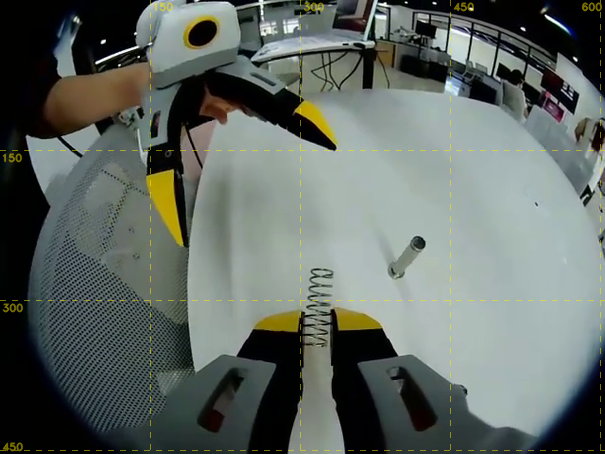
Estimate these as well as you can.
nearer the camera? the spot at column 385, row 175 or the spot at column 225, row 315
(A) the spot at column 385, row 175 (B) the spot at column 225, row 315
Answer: B
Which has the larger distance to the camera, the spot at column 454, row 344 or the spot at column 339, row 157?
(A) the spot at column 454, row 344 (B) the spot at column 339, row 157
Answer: B
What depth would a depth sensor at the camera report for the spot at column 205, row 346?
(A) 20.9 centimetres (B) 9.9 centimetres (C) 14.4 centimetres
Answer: C
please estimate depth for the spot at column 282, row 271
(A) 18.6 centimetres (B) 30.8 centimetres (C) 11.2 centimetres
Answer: A
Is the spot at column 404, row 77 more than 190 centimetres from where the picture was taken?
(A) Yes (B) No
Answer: A
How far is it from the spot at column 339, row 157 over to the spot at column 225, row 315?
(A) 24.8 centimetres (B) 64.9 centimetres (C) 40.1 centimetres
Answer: A
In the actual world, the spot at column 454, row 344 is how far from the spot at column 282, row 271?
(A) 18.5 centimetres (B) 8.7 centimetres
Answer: A
